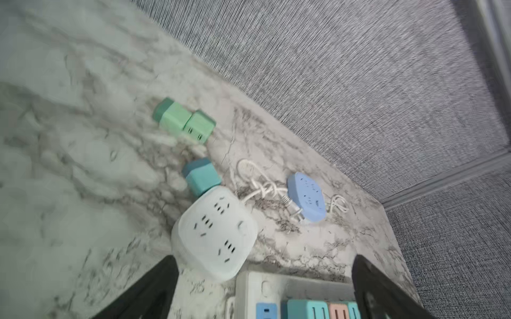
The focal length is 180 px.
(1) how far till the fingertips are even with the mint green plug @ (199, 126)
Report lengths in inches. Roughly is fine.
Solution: 9
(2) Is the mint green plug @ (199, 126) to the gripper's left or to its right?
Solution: left
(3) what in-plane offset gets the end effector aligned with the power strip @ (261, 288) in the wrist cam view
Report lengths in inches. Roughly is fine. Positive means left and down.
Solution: 0, 6
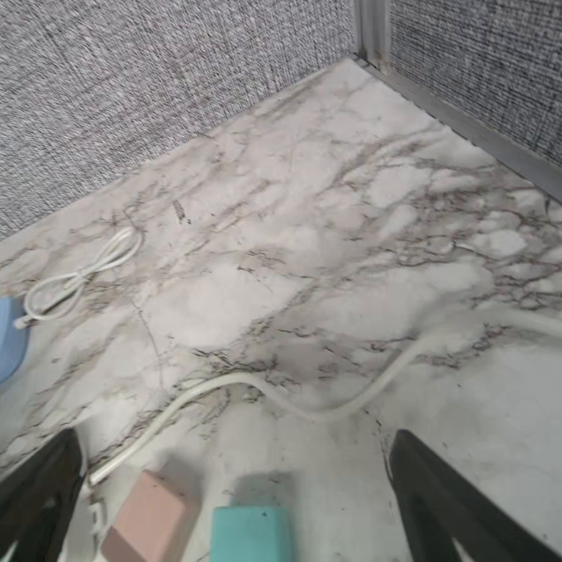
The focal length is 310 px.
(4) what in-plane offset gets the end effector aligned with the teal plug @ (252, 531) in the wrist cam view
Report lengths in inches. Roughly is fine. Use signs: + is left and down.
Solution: 0, 4
